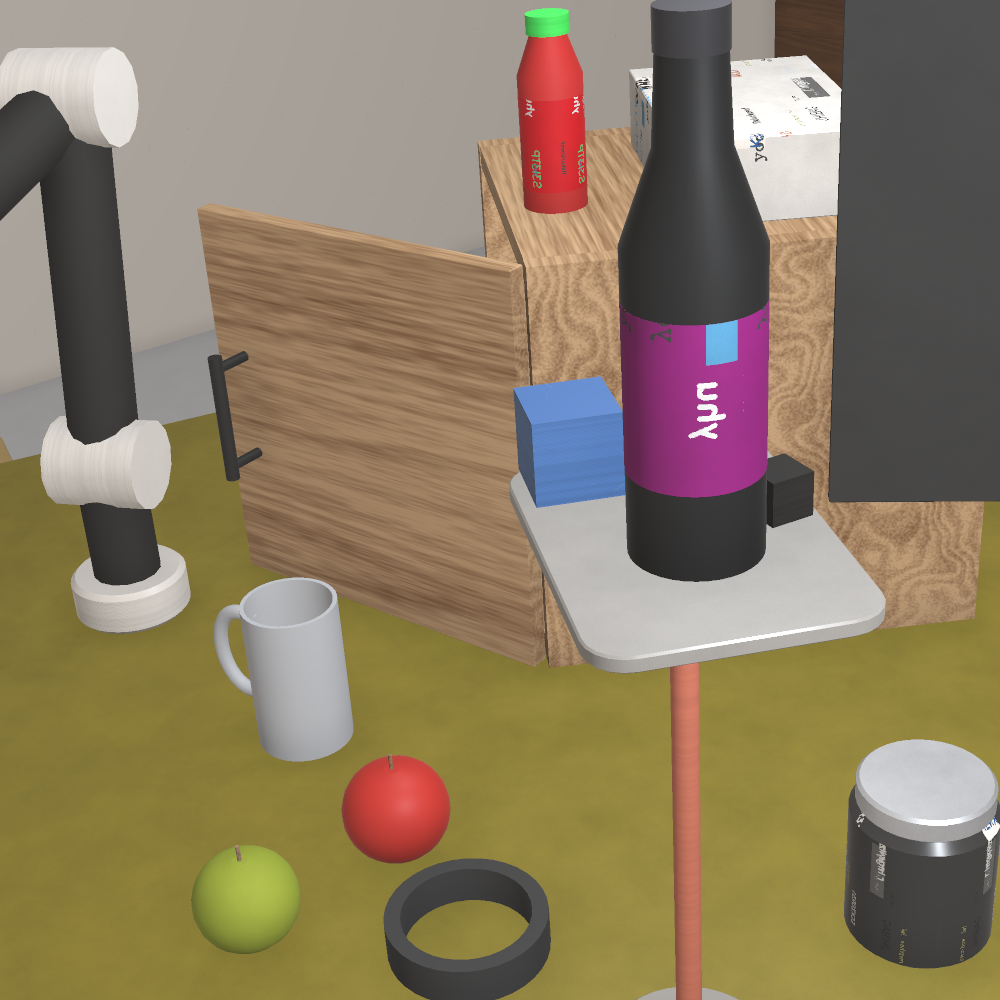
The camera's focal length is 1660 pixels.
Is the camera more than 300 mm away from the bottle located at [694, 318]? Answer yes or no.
Yes

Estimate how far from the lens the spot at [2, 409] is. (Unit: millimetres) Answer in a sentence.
The camera depth at the spot at [2, 409] is 3821 mm.

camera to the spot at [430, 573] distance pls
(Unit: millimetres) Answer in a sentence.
The spot at [430, 573] appears at a camera distance of 1238 mm.

